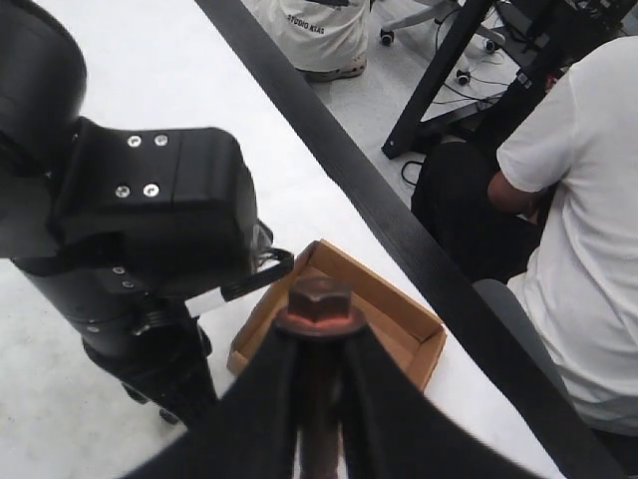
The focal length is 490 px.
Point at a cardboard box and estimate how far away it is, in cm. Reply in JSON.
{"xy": [411, 333], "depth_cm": 50.5}
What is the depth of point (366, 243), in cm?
56.6
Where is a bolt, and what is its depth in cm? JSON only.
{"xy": [134, 140], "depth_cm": 20.2}
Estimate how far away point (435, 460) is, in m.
0.063
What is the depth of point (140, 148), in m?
0.200
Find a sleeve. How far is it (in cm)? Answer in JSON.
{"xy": [534, 157], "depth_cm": 70.0}
